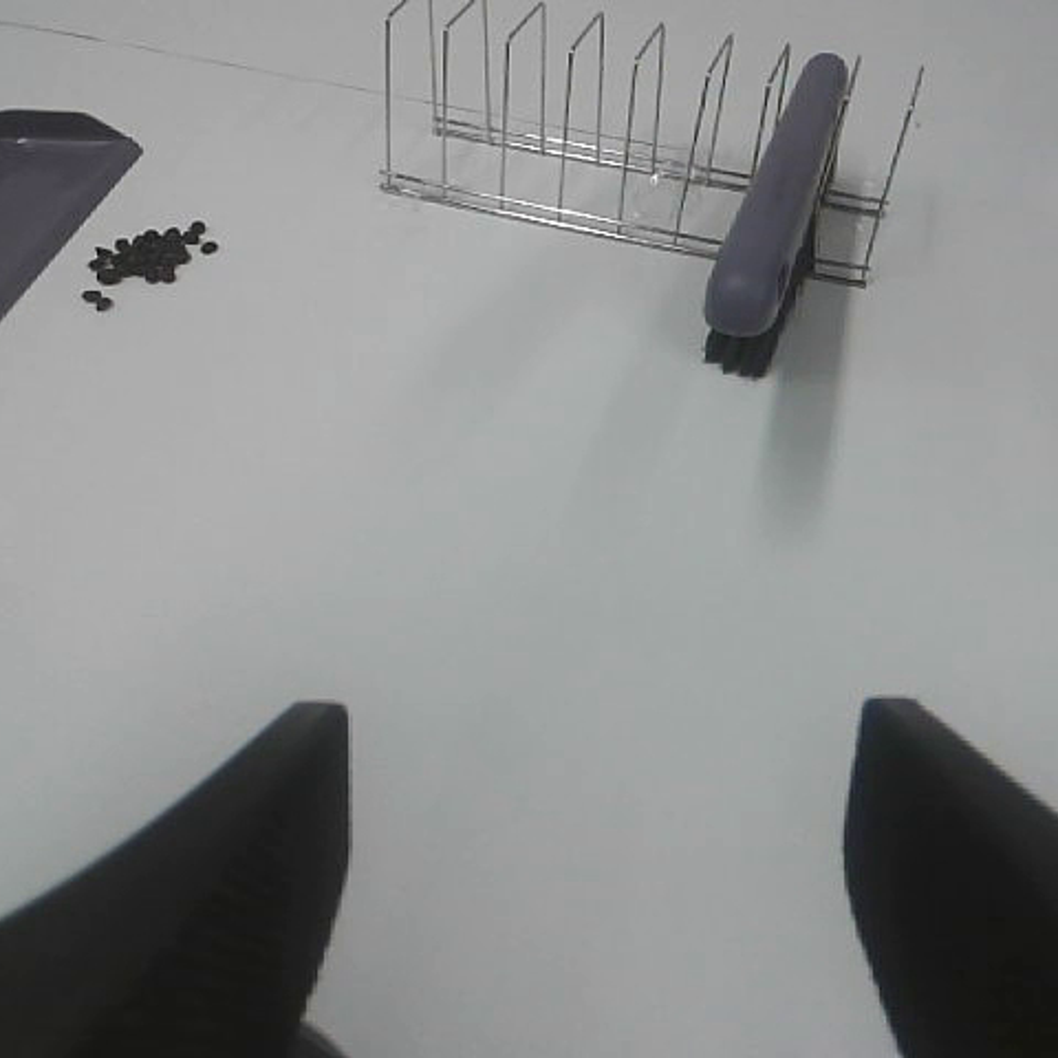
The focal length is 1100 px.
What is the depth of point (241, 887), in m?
0.086
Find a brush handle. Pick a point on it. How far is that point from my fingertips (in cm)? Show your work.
Where the fingertips would meet: at (601, 778), depth ≈ 12.0 cm
Brush handle: at (754, 270), depth ≈ 40.9 cm
Ahead = object depth − fingertip depth = 40.9 − 12.0 = 28.9 cm
Right of the fingertips ≈ 5.7 cm
Down from the fingertips ≈ -11.3 cm
Straight-line distance = √(ahead² + right² + down²) = √(28.9² + 5.7² + (-11.3)²) = 31.5 cm
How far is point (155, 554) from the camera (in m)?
0.460
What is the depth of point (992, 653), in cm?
45.2
